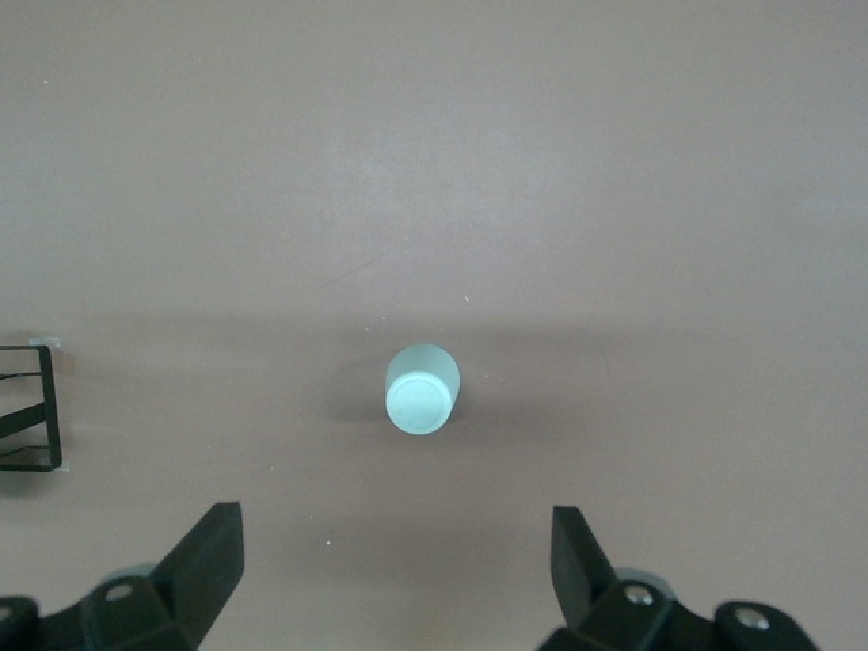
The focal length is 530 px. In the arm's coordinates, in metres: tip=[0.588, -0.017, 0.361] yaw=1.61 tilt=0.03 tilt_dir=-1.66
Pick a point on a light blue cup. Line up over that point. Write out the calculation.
Light blue cup: at (423, 379)
Where the gripper would land: (432, 348)
Gap right in the picture ≈ -0.007 m
Gap up in the picture ≈ -0.017 m
Picture right, in the arm's axes = (cos(yaw), sin(yaw)) = (cos(1.61), sin(1.61)) = (-0.039, 0.999)
Picture up, in the arm's axes = (-sin(yaw), cos(yaw)) = (-0.999, -0.039)
Move = gap right × picture right + gap up × picture up = -0.007 × (-0.039, 0.999) + (-0.017) × (-0.999, -0.039) = (0.017, -0.006) m
Target = tip + move = (0.588, -0.017) + (0.017, -0.006) = (0.605, -0.023) m
Distance to move = √(0.017² + (-0.006)²) = 0.018 m
Lined up before moving (within 0.02 m)? 0.018 < 0.02, so yes
